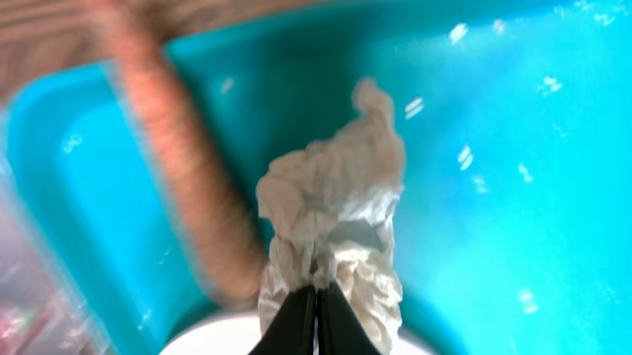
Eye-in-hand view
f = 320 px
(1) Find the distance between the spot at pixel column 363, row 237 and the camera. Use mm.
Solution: 108mm
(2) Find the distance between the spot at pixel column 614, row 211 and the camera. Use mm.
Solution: 124mm
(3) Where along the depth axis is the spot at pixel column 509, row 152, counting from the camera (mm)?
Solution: 120mm
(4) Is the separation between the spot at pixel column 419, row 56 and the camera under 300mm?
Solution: Yes
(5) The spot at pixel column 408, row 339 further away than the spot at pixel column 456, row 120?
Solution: Yes
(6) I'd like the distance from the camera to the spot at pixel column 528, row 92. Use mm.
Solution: 111mm
